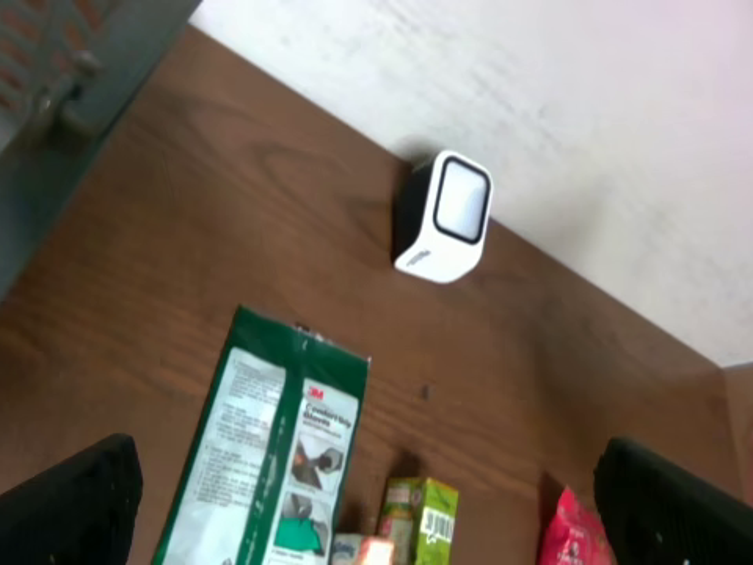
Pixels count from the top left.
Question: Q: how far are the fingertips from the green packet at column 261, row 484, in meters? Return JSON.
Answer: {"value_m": 0.327}

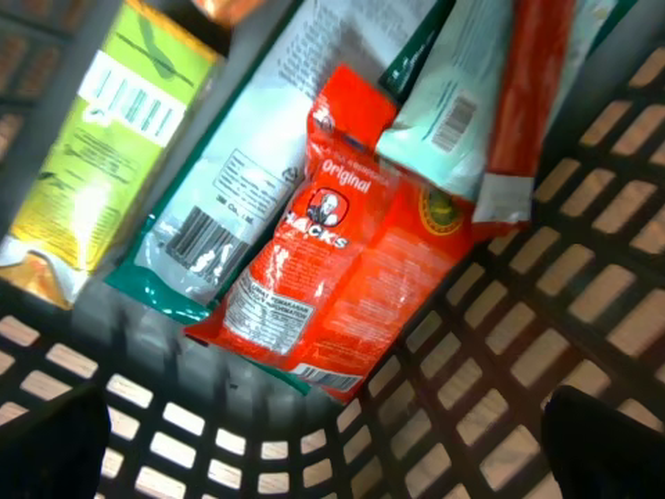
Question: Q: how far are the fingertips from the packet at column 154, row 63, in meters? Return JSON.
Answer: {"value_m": 0.143}

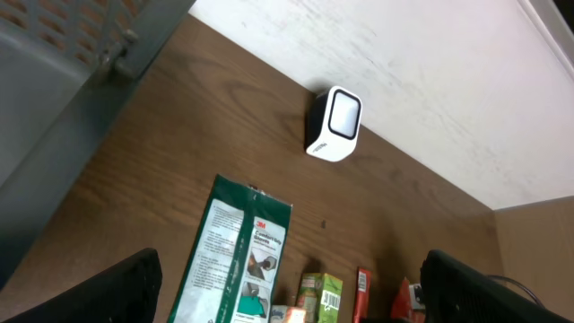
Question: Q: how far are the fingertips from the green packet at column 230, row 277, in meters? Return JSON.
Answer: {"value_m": 0.327}

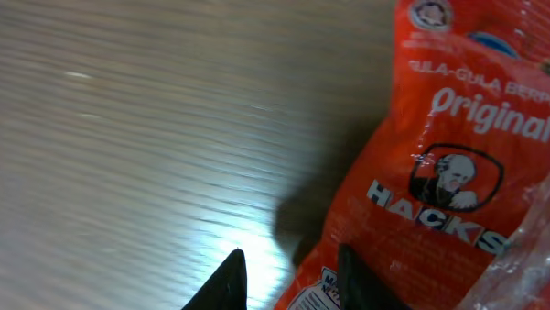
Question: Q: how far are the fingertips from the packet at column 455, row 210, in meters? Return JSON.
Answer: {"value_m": 0.053}

